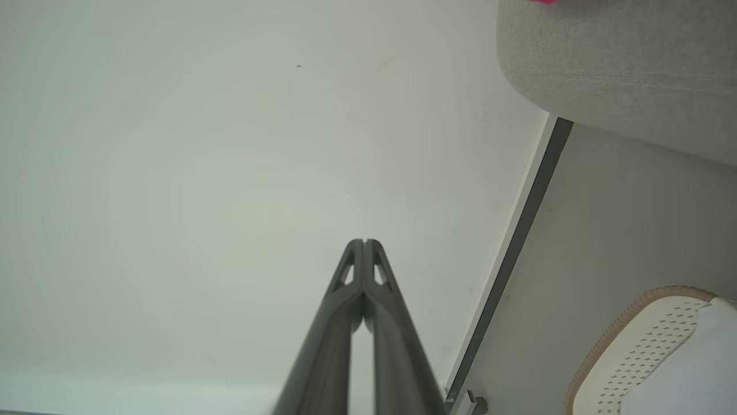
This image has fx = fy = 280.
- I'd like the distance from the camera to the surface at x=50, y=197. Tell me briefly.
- Roughly 60.0 centimeters.
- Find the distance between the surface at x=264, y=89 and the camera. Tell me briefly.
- Close to 54.5 centimeters.
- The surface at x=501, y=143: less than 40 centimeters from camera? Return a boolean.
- False
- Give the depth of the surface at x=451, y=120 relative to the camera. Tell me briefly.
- 59.1 centimeters from the camera.
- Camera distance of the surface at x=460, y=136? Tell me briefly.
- Roughly 60.9 centimeters from the viewpoint.
